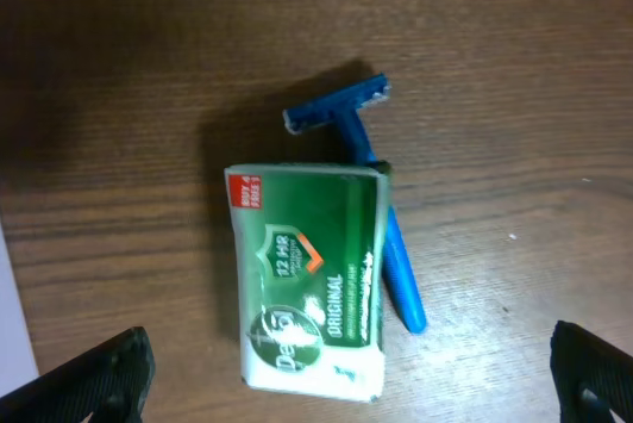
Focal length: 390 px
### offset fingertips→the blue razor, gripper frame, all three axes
left: 0.2cm, then up: 4.4cm, then forward: 8.0cm

